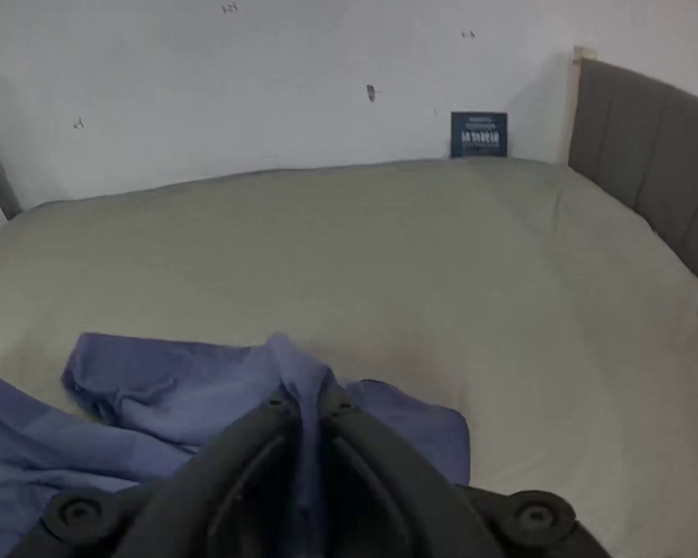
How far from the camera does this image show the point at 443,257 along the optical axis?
0.49 m

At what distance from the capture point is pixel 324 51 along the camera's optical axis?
675 millimetres

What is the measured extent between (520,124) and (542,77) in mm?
160

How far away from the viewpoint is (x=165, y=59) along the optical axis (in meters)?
0.64

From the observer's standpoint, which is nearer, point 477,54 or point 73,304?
point 73,304

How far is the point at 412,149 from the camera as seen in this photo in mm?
856

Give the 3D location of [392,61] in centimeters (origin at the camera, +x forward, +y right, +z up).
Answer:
(69.5, 12.6, 55.7)

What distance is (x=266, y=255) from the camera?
0.54 metres

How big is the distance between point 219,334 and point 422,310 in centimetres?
27.2

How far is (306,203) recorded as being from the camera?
668mm

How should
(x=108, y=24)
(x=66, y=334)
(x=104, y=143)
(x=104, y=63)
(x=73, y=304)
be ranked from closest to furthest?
(x=66, y=334) < (x=73, y=304) < (x=108, y=24) < (x=104, y=63) < (x=104, y=143)

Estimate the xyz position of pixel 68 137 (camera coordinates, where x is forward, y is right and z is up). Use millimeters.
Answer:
(753, -989, 483)

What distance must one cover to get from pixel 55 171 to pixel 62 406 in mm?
1101

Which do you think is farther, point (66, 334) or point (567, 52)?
point (567, 52)

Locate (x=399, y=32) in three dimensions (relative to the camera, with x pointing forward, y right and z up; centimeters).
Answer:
(64.4, 14.6, 61.6)

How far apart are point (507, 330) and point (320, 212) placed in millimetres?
420

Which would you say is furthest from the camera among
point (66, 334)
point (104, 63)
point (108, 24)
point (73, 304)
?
point (104, 63)

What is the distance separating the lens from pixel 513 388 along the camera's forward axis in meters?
0.32

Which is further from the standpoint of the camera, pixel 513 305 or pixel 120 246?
pixel 120 246

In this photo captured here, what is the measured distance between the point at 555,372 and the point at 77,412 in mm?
578

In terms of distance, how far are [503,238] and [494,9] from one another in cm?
64.3

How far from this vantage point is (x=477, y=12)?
59.4 cm

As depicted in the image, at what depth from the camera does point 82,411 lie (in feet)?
0.93
